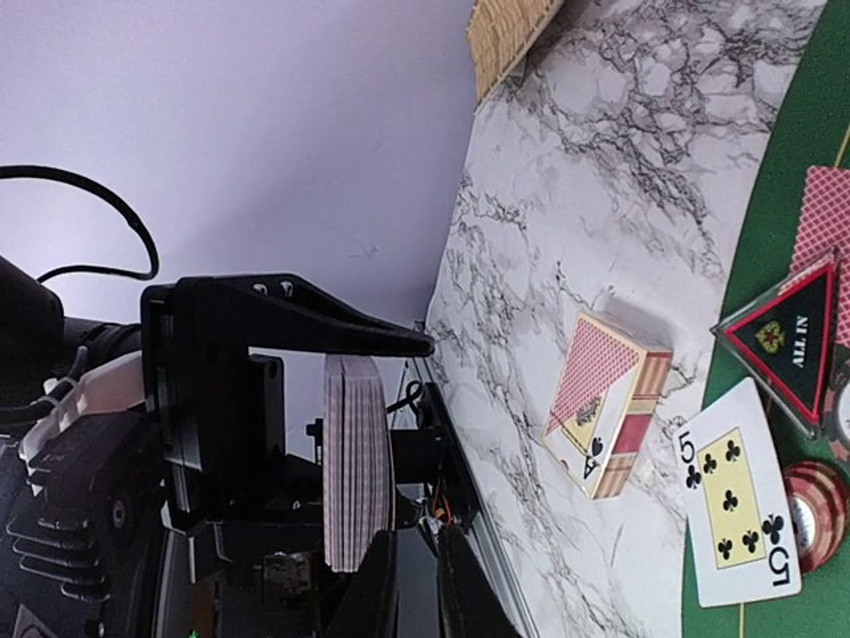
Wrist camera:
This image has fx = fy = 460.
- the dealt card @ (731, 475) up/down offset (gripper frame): down by 1.5 inches
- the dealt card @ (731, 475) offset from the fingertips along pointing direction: 1.7 inches
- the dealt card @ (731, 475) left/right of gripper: right
